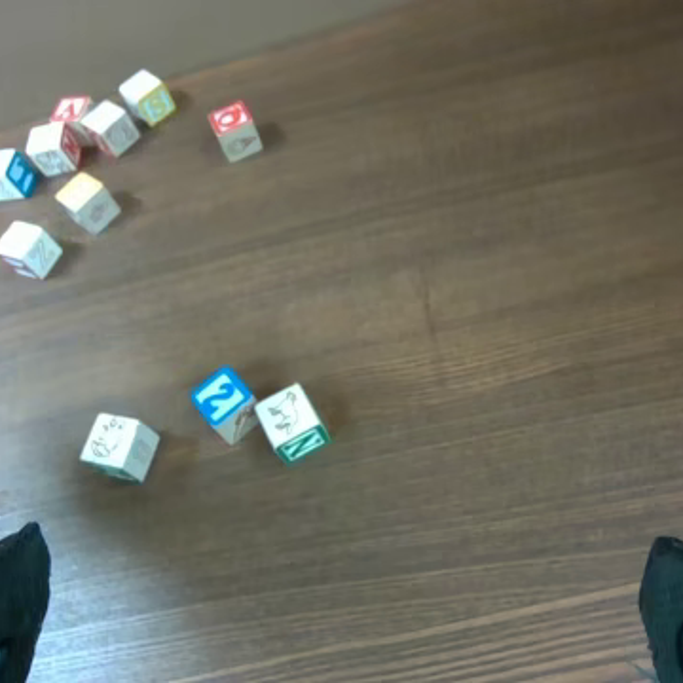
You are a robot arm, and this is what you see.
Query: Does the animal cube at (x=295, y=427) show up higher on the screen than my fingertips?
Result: yes
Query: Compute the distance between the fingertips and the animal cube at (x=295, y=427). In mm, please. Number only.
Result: 249
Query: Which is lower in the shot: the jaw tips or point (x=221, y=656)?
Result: point (x=221, y=656)
